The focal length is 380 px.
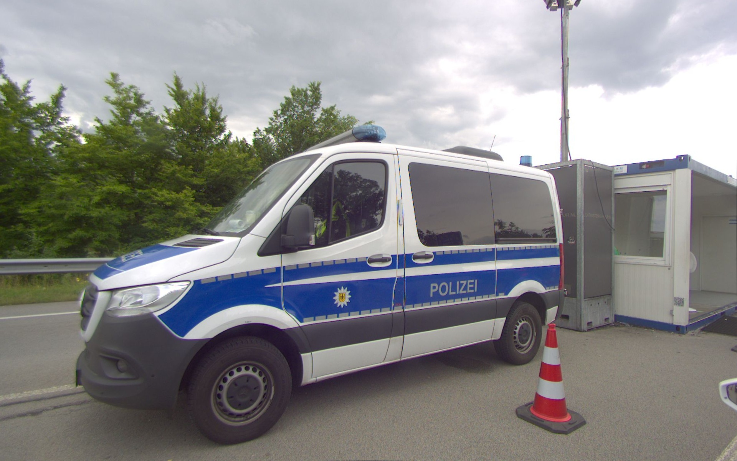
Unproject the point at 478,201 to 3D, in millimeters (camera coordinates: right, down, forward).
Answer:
(1151, -324, 4055)

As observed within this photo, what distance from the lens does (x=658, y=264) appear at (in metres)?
6.40

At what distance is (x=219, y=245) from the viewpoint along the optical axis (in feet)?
8.72

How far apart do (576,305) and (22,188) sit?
1990 centimetres

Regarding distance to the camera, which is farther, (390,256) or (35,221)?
(35,221)

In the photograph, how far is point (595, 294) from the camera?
6.67 metres

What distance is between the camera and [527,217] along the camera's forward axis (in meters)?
4.57

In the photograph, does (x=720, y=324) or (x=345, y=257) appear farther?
(x=720, y=324)

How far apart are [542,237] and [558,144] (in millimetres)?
3103

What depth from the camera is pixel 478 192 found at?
411 centimetres

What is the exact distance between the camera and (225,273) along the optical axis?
2.54 m

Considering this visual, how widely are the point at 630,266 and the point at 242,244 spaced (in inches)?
270

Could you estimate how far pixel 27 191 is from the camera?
13678 millimetres

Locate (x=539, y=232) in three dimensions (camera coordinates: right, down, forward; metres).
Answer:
(2.08, -0.01, 4.66)

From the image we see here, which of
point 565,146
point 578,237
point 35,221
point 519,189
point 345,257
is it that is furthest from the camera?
point 35,221

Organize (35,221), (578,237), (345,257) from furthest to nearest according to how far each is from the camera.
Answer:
(35,221) > (578,237) > (345,257)

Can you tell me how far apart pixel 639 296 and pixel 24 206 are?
16244 mm

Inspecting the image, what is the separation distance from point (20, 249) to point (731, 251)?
1962 centimetres

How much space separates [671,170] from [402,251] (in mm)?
5569

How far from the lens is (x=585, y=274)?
245 inches

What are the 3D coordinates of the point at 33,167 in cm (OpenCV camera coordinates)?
(-1144, -215, 1282)

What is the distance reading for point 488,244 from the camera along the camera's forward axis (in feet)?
13.5

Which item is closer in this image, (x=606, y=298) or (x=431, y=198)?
(x=431, y=198)
